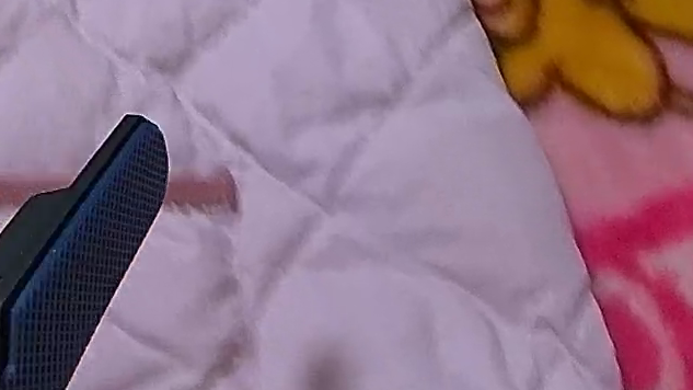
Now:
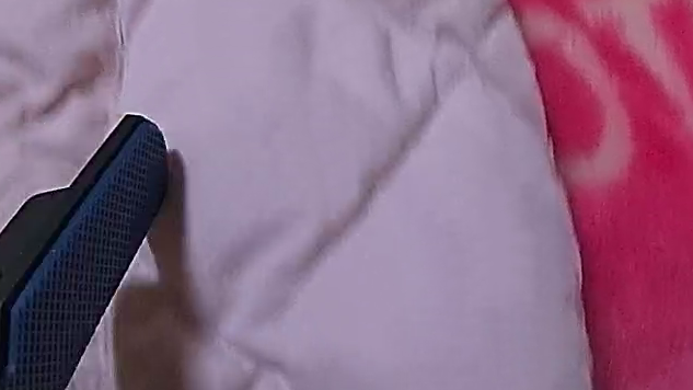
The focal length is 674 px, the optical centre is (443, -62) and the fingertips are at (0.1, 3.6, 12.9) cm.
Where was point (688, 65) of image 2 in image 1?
out of view
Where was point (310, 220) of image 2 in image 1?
out of view
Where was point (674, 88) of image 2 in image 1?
out of view
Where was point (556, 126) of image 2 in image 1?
[626, 376]
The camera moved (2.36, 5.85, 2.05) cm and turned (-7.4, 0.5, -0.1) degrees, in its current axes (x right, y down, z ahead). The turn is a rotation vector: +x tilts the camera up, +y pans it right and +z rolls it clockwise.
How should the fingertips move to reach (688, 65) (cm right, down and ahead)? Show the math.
Same point in image 1: out of view, so can't triangulate
Depth by eye ≈ 16.7 cm
Right of the camera ≈ 6.5 cm
Down from the camera ≈ 3.3 cm
From the fingertips = (right, down, depth) - fingertips = (6.5, 3.3, 16.7) - (0.1, 3.6, 12.9) = (6.4, -0.3, 3.8) cm
Between the fingers? no
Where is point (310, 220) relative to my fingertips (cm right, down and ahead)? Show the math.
Same point in image 1: out of view, so can't triangulate
Depth by eye ≈ 10.8 cm
Right of the camera ≈ -2.3 cm
Down from the camera ≈ 4.9 cm
From the fingertips = (right, down, depth) - fingertips = (-2.3, 4.9, 10.8) - (0.1, 3.6, 12.9) = (-2.4, 1.3, -2.1) cm
Between the fingers? maybe
